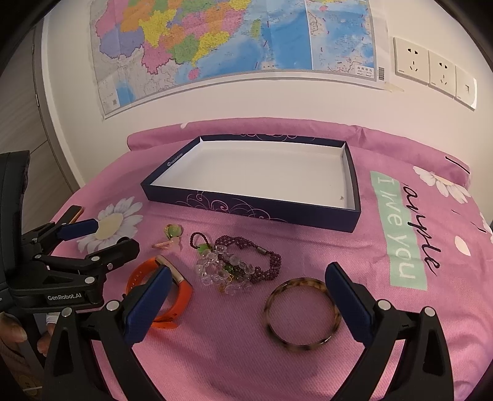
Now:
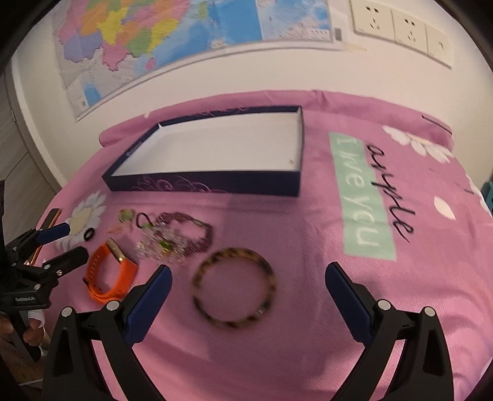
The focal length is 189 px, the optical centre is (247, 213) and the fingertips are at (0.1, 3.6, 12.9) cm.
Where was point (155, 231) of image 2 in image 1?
[217, 254]
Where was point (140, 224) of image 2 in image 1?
[196, 244]
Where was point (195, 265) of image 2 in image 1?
[265, 293]
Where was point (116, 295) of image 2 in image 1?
[170, 318]
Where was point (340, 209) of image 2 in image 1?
[386, 246]
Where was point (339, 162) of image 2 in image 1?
[381, 201]
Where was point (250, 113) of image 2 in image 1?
[296, 142]
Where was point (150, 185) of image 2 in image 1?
[201, 203]
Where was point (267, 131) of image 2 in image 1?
[314, 164]
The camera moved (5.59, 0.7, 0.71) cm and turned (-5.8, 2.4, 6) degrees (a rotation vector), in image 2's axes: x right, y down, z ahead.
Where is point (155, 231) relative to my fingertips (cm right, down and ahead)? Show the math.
Same point in image 1: (217, 254)
Lens distortion: too large to triangulate
Depth ≈ 16.5 cm
Right of the camera ≈ -8.8 cm
Down from the camera ≈ 1.7 cm
From the fingertips = (right, down, depth) - fingertips = (-8.8, 1.7, 16.5) - (0.1, 3.6, 12.9) = (-8.9, -1.9, 3.6) cm
Between the fingers? no
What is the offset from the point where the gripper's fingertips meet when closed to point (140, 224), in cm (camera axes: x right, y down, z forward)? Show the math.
Same point in image 1: (196, 244)
Lens distortion: too large to triangulate
Depth ≈ 19.2 cm
Right of the camera ≈ -12.2 cm
Down from the camera ≈ 1.3 cm
From the fingertips = (right, down, depth) - fingertips = (-12.2, 1.3, 19.2) - (0.1, 3.6, 12.9) = (-12.3, -2.3, 6.3) cm
Between the fingers? no
